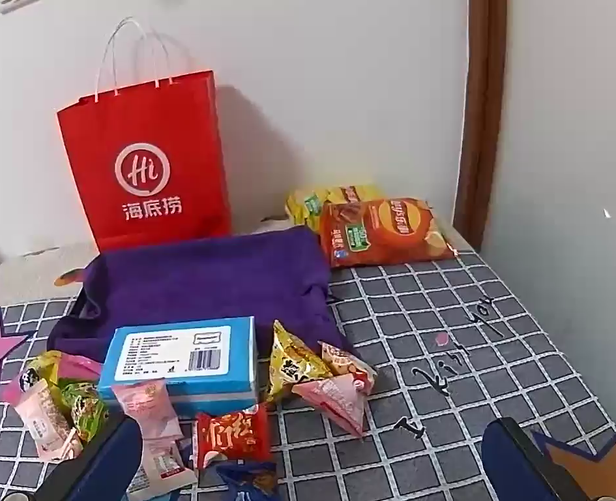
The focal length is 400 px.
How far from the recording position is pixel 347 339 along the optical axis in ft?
1.465

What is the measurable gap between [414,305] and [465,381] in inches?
5.28

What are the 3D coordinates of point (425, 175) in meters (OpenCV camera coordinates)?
(0.232, -0.154, 0.769)

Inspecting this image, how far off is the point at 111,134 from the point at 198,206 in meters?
0.174

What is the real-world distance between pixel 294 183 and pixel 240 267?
22.5 cm

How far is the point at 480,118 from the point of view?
0.686 meters

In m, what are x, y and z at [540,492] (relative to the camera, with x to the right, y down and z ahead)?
(0.051, 0.050, 0.064)

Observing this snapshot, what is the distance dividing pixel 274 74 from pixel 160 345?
0.471m

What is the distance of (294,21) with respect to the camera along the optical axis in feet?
1.912

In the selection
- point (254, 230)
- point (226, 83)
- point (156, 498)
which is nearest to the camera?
point (156, 498)

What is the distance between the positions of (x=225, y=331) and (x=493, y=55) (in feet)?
2.117

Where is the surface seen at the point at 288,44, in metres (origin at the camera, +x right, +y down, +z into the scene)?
(-0.032, -0.342, 0.603)

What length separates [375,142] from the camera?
0.719 metres

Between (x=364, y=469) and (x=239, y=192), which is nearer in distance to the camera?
(x=364, y=469)

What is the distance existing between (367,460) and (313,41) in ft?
2.000

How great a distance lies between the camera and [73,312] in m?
0.464

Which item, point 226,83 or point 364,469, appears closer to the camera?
point 364,469

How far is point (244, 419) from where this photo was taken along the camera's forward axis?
0.335 meters

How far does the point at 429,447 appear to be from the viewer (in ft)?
1.041

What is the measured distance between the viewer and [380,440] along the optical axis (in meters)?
0.335

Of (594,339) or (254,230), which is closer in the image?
(594,339)

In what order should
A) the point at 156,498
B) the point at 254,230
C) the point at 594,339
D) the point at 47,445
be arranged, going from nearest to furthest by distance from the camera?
the point at 156,498 < the point at 47,445 < the point at 594,339 < the point at 254,230

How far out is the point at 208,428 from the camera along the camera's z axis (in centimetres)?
33.4
